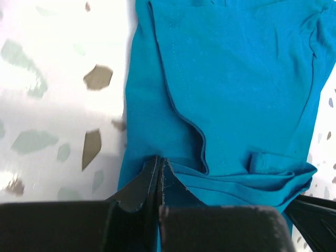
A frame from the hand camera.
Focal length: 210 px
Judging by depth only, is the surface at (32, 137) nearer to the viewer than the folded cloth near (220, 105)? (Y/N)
Y.

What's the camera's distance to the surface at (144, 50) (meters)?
~0.139 meters.

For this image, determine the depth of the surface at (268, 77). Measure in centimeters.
~19.4 centimeters.

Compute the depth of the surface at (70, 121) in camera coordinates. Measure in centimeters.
~12.5 centimeters.

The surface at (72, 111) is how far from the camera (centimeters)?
~12.5 centimeters.

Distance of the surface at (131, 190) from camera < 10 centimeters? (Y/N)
Y.

